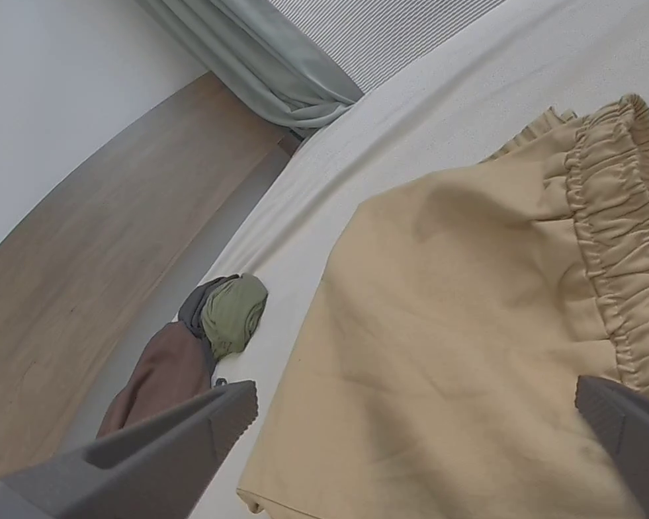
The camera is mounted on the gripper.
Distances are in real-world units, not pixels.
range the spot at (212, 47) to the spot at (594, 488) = 138.4 cm
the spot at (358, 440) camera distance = 13.4 cm
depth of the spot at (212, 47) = 108.8 cm
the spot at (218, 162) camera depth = 113.4 cm
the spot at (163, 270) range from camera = 95.2 cm
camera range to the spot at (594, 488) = 6.2 cm
